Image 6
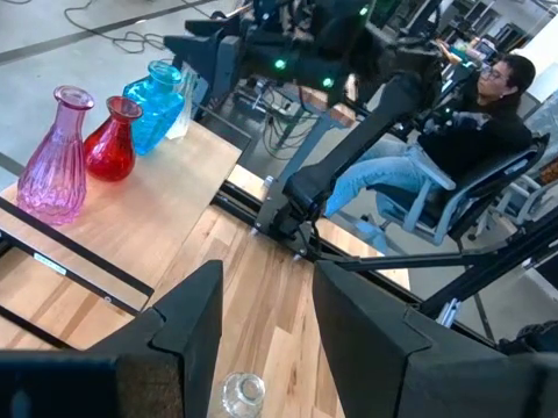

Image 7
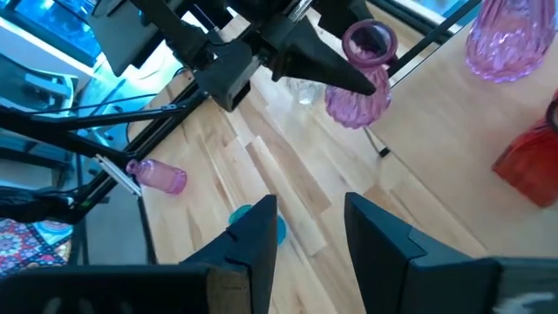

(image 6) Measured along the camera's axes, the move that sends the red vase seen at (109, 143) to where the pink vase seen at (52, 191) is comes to 3.3 centimetres left, 6.3 centimetres down and 7.7 centimetres back.
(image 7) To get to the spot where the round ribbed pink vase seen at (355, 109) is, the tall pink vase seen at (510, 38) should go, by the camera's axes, 13.8 centimetres left, 6.4 centimetres down and 0.2 centimetres forward.
